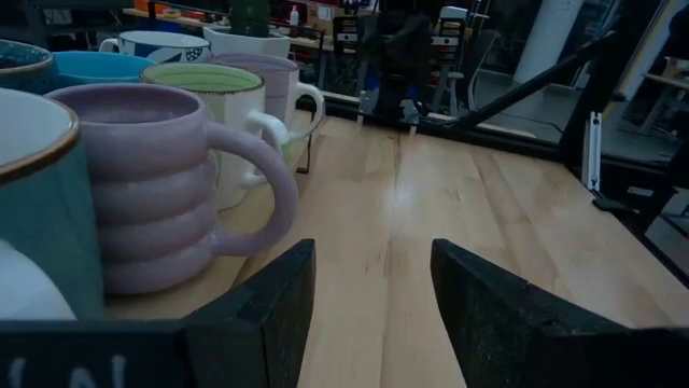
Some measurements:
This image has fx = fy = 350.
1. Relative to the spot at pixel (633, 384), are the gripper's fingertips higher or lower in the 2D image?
The gripper's fingertips are higher in the 2D image.
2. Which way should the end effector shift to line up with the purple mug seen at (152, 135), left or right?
With respect to the fingers, the purple mug seen at (152, 135) is located on the left.
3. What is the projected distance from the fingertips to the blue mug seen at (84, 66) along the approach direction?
Moving straight along its axis, the tool tip reaches the level of the blue mug seen at (84, 66) after 8.5 inches.
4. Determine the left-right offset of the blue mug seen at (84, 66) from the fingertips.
The lateral shift required before the jaws line up with the blue mug seen at (84, 66) is 9.2 inches left.
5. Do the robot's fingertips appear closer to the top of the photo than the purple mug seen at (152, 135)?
No.
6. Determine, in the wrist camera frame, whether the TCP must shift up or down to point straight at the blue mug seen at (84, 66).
To point right at the blue mug seen at (84, 66), the image-frame shift for the gripper is up.
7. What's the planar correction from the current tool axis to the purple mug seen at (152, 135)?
The sideways and vertical offset from the gripper's axis to the purple mug seen at (152, 135) is 3.9 inches left and 1.1 inches up.
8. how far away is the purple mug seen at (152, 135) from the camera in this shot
The camera depth at the purple mug seen at (152, 135) is 6.3 inches.
